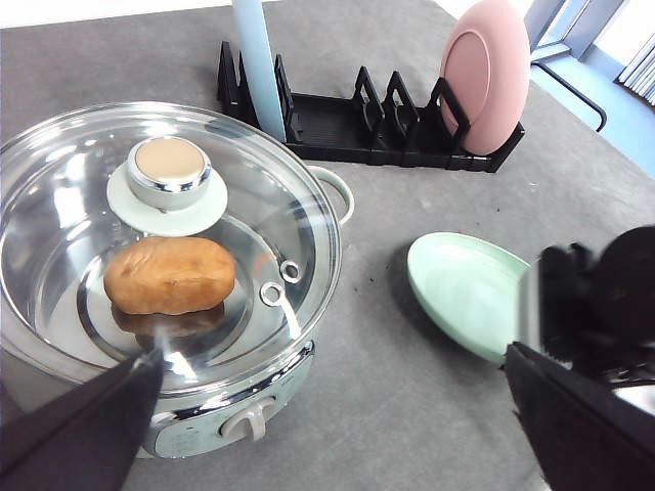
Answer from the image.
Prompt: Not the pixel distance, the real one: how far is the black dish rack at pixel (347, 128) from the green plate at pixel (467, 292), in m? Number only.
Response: 0.291

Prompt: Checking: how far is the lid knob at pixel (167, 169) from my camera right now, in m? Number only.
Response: 0.276

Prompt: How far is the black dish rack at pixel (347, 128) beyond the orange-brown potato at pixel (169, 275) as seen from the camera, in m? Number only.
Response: 0.323

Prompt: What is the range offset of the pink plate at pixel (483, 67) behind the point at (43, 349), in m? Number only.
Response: 0.333

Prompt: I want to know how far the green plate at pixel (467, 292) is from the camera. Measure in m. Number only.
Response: 0.535

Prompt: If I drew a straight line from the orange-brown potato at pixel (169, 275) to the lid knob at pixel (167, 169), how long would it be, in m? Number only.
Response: 0.098

